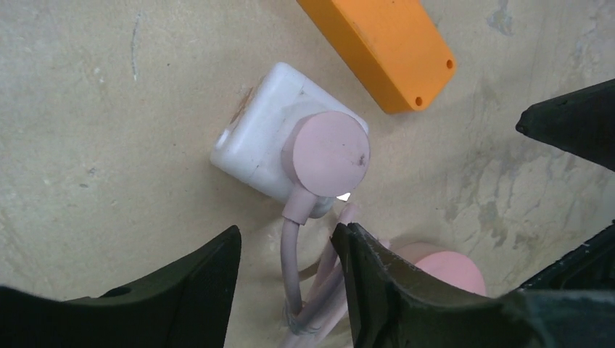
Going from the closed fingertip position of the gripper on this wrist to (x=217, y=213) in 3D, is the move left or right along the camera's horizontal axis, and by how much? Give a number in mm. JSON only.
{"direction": "left", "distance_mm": 48}

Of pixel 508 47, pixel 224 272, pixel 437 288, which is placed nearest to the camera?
pixel 437 288

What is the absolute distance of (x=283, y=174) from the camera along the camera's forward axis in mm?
137

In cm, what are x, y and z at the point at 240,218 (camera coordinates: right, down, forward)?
(-4.4, 2.6, 19.1)

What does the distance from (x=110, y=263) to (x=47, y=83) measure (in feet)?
0.312

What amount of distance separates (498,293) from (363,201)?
182 millimetres

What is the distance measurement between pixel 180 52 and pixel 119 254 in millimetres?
115

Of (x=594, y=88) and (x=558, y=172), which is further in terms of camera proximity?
(x=558, y=172)

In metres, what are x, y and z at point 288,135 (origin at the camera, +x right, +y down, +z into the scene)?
(-0.011, -0.018, 0.137)

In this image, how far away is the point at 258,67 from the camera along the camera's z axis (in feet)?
0.615

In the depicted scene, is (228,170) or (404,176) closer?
(228,170)

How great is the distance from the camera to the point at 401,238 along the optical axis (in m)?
0.241

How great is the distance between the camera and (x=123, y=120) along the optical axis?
0.162 metres

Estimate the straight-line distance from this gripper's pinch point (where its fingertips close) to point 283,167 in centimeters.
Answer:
3.1

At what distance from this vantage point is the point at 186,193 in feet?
0.583

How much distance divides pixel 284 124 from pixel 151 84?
0.084 meters

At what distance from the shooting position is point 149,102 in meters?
0.166

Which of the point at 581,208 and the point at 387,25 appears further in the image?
the point at 581,208

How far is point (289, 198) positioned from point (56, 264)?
0.127 meters

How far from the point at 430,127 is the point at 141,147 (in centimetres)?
20.1

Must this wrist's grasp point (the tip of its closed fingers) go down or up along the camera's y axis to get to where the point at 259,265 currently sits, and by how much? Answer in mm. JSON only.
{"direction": "down", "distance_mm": 32}

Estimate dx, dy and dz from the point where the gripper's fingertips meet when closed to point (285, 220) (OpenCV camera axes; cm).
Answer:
(-0.3, -0.6, -1.7)

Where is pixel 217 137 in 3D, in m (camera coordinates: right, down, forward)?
(-0.055, -0.023, 0.181)

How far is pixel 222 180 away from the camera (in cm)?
18.5

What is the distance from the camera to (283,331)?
209 millimetres

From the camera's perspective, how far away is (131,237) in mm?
169

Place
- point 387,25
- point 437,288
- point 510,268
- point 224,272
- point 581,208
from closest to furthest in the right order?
point 437,288 < point 224,272 < point 387,25 < point 510,268 < point 581,208
